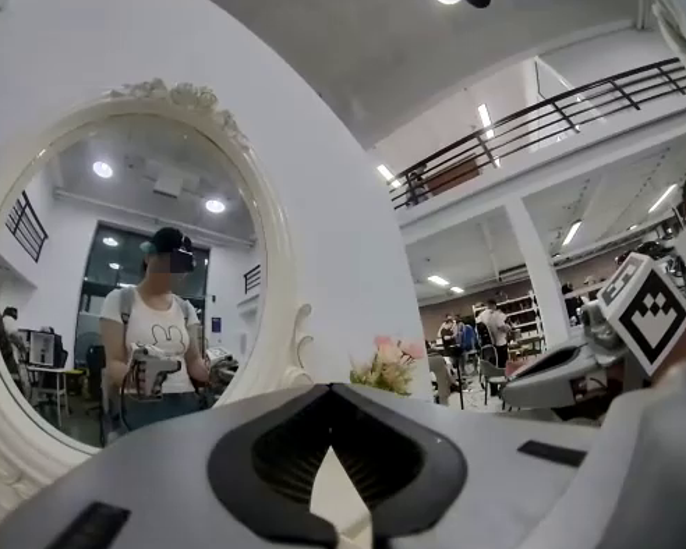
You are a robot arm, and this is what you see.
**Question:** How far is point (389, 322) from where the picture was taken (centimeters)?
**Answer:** 71.4 cm from the camera.

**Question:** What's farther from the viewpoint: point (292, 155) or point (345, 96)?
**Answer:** Probably point (345, 96).

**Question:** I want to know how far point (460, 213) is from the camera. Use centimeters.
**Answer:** Estimated at 276.7 cm.

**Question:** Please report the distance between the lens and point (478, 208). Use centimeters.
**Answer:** Roughly 258.8 cm from the viewpoint.

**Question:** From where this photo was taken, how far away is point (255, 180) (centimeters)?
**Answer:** It's roughly 40.0 cm from the lens.

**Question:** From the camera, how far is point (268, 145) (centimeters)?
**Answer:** Approximately 47.8 cm.

